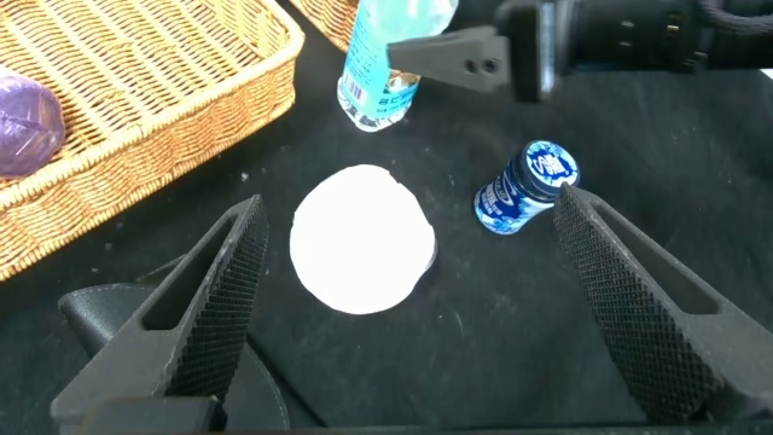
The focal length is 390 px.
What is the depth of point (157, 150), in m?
0.250
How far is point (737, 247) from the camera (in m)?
0.412
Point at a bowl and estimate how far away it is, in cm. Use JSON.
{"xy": [361, 239], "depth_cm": 27.8}
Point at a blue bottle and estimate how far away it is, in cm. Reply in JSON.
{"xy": [524, 187], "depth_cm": 28.5}
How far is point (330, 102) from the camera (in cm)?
35.1
